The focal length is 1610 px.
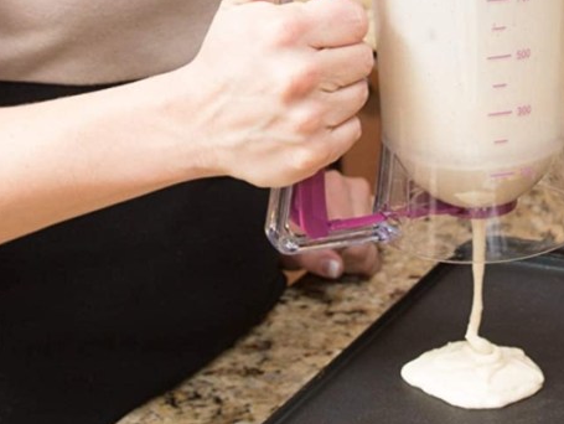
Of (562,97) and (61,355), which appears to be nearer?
(562,97)

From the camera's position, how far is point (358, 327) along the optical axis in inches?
46.6

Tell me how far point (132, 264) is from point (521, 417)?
1.08 feet

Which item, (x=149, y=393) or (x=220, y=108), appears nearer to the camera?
(x=220, y=108)

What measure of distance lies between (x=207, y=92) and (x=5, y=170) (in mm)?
137

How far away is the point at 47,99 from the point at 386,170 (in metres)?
0.30

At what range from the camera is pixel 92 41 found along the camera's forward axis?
109cm

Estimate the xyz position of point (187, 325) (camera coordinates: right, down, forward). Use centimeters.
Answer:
(-7, 8, 114)

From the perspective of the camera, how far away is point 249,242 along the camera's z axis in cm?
120

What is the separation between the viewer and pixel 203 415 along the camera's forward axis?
108 cm

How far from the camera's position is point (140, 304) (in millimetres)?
1144

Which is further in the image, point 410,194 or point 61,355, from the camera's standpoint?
point 61,355

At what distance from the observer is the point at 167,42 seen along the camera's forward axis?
113cm

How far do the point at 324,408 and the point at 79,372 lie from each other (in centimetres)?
25

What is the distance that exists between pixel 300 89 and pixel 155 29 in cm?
33

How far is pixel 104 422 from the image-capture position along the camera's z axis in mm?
1149

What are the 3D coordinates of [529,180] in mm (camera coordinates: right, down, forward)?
(133, -17, 855)

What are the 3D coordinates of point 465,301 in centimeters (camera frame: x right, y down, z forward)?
(12, 6, 108)

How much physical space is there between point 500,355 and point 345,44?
25 cm

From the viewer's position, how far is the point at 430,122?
0.83 m

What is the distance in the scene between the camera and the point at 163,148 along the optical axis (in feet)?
2.82
